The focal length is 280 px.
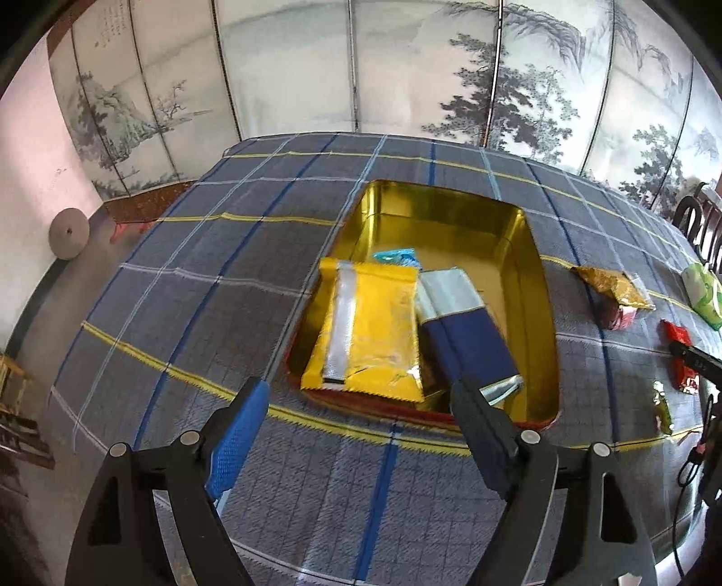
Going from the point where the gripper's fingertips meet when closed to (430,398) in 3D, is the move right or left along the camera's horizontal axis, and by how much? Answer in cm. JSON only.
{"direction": "right", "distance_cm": 4.6}

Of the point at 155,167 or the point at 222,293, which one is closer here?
the point at 222,293

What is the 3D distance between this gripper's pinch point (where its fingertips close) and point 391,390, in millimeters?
37

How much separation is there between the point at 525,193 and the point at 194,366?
0.506 m

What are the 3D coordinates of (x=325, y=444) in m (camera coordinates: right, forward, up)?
(-0.024, 0.174, -0.095)

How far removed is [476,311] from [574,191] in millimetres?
459

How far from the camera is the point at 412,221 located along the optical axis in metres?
0.311

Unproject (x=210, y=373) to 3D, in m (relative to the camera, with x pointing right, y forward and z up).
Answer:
(-0.126, 0.208, -0.056)

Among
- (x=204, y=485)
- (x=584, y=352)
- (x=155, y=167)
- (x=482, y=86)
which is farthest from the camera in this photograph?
(x=155, y=167)

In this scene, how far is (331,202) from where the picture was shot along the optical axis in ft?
1.139

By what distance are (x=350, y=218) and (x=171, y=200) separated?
1622mm

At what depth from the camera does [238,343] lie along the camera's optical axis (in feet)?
0.737

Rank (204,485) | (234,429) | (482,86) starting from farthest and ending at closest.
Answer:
(482,86)
(234,429)
(204,485)

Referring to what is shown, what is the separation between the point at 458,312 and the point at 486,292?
8.2 cm

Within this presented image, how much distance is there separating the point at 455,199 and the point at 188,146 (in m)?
1.350

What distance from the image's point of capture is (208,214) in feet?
1.174

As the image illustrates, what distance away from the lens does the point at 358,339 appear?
0.545ft

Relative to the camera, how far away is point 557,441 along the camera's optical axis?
156 mm

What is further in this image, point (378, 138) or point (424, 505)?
point (378, 138)

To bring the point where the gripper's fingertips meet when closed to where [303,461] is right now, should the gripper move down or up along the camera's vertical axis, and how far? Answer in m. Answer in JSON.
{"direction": "down", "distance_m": 0.072}

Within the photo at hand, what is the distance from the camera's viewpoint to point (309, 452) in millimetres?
171

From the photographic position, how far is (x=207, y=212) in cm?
36.3

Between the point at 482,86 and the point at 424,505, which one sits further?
the point at 482,86

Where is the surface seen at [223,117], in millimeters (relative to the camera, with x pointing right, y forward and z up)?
(-574, 869, 797)

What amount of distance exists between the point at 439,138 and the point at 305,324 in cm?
100.2

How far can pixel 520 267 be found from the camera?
0.824 ft

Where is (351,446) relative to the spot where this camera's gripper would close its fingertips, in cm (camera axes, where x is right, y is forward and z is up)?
(-0.6, 4.3, -6.0)
